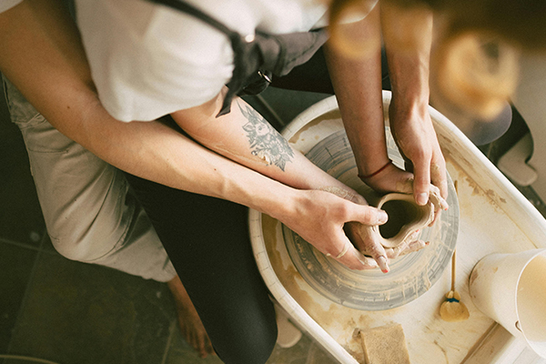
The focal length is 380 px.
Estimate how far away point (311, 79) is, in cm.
69.9
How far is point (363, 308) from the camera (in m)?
0.600
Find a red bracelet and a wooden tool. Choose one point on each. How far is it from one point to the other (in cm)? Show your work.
Red bracelet: pixel (377, 171), depth ≈ 59.0 cm
Wooden tool: pixel (454, 298), depth ≈ 61.6 cm
Offset across the image ≈ 24.4 cm
Depth offset = 61.6 - 59.0 = 2.6 cm
Total distance = √(offset across the image² + depth offset²) = √(24.4² + 2.6²) = 24.5 cm
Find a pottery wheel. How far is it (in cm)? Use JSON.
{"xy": [373, 280], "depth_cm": 60.3}
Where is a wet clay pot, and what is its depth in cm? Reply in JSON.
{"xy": [399, 218], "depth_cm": 60.5}
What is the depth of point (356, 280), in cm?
60.3
